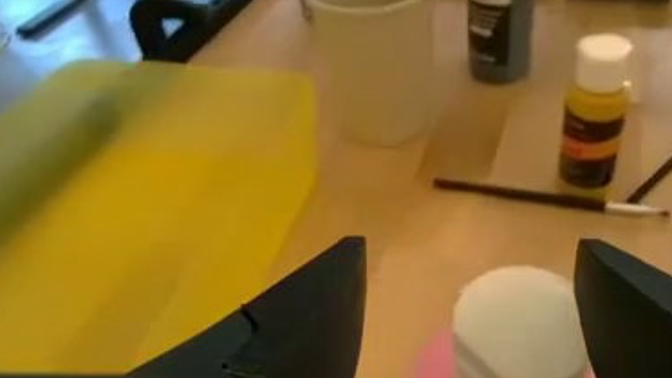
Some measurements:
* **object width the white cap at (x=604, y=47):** 2.4 centimetres
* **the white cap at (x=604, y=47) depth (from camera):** 30.4 centimetres
